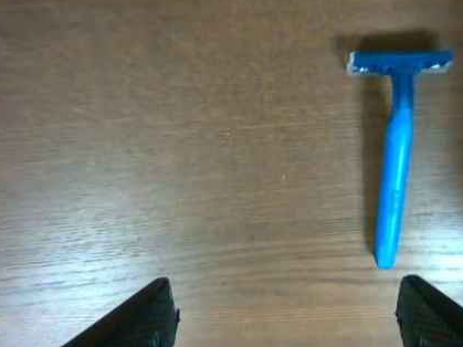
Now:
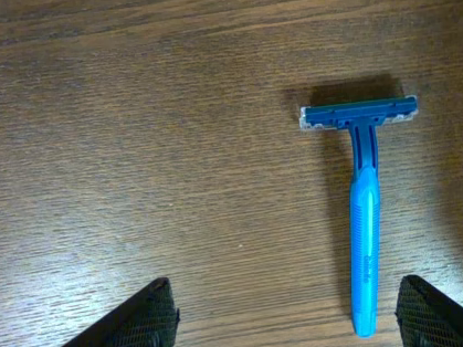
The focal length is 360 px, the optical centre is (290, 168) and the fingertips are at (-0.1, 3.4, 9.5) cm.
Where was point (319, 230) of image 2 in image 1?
[354, 168]
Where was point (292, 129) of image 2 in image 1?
[339, 74]
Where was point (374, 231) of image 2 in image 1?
[403, 170]
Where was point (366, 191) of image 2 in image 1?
[400, 132]
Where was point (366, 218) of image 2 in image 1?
[397, 156]
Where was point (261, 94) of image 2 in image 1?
[315, 40]
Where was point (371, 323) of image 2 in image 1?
[392, 256]
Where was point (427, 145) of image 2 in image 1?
[456, 98]
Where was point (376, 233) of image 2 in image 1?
[404, 173]
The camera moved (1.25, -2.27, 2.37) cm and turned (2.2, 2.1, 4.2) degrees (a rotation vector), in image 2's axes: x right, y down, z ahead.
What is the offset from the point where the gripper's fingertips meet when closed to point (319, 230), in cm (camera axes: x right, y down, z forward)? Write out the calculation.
Same point in image 1: (354, 168)
Lens distortion: small
Without the rotation = (354, 168) rotated by (-2.2, -2.1, -4.2) degrees = (341, 178)
Disparity in y = 178 - 230 = -52 px
Pixels from centre = 178 - 168 = 10 px
Depth = (focal length × move down - pixels from centre × move ahead) / disparity = (360 × (-2.27) - 10 × 2.37) / (-52) = (-817.2 - 23.7) / (-52) = -840.9 / (-52) = 16.2 cm
Right of the camera = (x - centre x) × depth / focal length = (319 - 290) × 16.2 / 360 = 1.3 cm
Down from the camera = (y - centre y) × depth / focal length = (230 - 168) × 16.2 / 360 = 2.8 cm
Offset = (right, down, depth) - fingertips = (1.3, 2.8, 16.2) - (-0.1, 3.4, 9.5) = (1.4, -0.6, 6.7) cm
If I closed now, would that point be between the fingertips? no
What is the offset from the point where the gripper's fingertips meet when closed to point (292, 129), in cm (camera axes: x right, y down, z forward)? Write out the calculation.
Same point in image 1: (339, 74)
Lens distortion: small
Without the rotation = (339, 74) rotated by (-2.2, -2.1, -4.2) degrees = (319, 86)
Disparity in y = 86 - 129 = -43 px
Pixels from centre = 86 - 168 = -82 px
Depth = (focal length × move down - pixels from centre × move ahead) / disparity = (360 × (-2.27) - (-82) × 2.37) / (-43) = (-817.2 - (-194.34)) / (-43) = -622.86 / (-43) = 14.5 cm
Right of the camera = (x - centre x) × depth / focal length = (292 - 290) × 14.5 / 360 = 0.1 cm
Down from the camera = (y - centre y) × depth / focal length = (129 - 168) × 14.5 / 360 = -1.6 cm
Offset = (right, down, depth) - fingertips = (0.1, -1.6, 14.5) - (-0.1, 3.4, 9.5) = (0.2, -5.0, 5.0) cm
If I closed now, would that point be between the fingertips? no
